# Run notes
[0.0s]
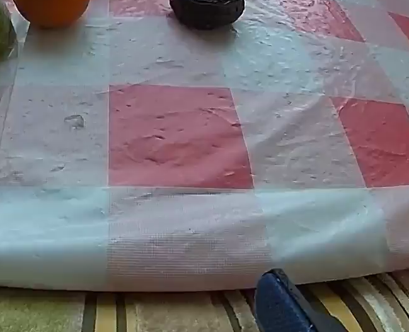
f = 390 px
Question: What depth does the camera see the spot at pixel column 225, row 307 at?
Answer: 12.4 centimetres.

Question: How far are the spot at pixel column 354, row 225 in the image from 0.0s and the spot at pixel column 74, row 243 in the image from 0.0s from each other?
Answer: 10.8 centimetres.

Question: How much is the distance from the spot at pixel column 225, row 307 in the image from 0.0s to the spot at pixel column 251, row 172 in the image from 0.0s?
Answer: 5.6 centimetres.

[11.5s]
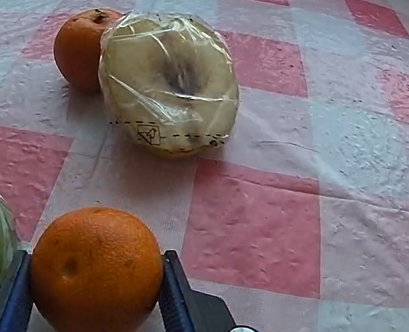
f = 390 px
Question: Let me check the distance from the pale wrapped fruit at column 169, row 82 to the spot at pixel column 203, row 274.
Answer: 7.5 centimetres.

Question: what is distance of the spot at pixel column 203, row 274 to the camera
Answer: 13.9 centimetres.

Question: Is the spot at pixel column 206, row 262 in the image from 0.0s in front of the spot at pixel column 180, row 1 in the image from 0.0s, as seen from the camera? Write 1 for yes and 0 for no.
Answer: 1

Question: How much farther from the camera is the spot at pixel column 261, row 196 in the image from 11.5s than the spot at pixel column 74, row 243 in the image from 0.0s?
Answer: 4.5 centimetres.

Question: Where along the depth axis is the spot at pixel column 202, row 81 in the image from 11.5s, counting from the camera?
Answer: 16.2 centimetres.

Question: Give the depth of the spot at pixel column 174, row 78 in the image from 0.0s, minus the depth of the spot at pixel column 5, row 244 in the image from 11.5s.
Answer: 6.5 centimetres.

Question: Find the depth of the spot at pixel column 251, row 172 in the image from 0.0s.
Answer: 15.7 centimetres.

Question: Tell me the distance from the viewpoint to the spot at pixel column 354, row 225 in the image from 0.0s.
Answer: 15.0 centimetres.

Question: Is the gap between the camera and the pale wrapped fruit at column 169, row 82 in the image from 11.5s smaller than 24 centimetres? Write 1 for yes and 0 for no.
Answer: 1

